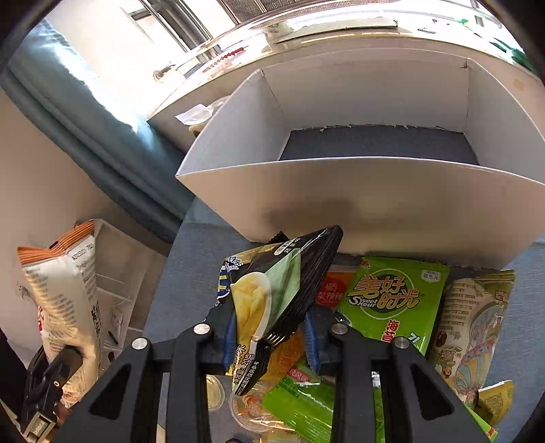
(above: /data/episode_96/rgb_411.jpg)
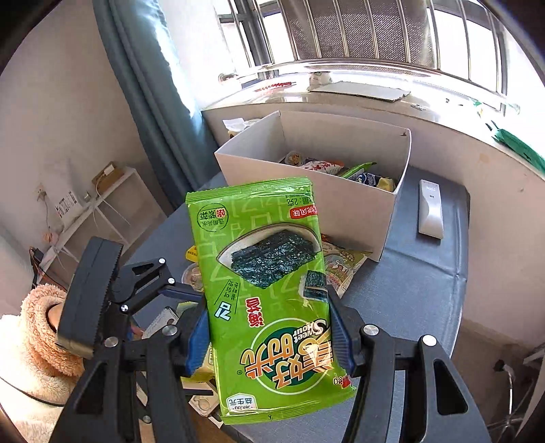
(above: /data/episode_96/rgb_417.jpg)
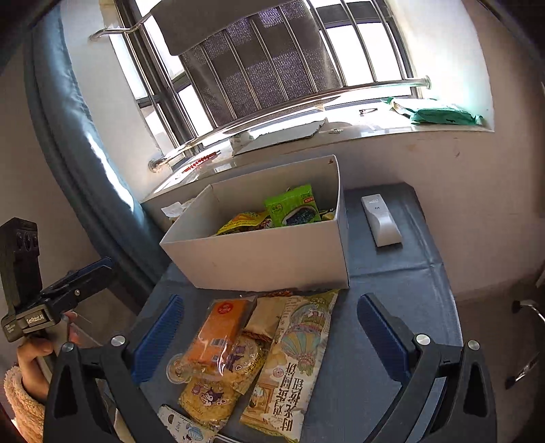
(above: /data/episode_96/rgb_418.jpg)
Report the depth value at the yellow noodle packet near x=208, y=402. Approx. 18.4 centimeters
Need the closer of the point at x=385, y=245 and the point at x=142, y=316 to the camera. The point at x=385, y=245
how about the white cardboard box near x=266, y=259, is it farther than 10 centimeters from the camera Yep
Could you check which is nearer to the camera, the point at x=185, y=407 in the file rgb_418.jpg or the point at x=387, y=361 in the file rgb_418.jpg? The point at x=387, y=361 in the file rgb_418.jpg
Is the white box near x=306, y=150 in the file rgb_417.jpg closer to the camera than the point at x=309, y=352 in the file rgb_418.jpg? Nope
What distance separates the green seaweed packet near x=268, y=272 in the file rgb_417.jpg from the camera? Approx. 9.9 centimeters
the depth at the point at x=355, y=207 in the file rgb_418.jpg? Approx. 40.4 centimeters
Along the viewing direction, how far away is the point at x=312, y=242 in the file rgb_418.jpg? Approx. 23.0 centimeters
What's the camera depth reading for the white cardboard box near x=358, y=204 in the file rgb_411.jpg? Approx. 11.6 centimeters
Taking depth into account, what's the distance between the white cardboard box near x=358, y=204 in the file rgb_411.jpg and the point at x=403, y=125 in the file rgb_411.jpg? Approx. 21.8 centimeters
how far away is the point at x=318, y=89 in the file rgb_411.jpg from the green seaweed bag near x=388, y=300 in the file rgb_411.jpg Approx. 26.1 centimeters
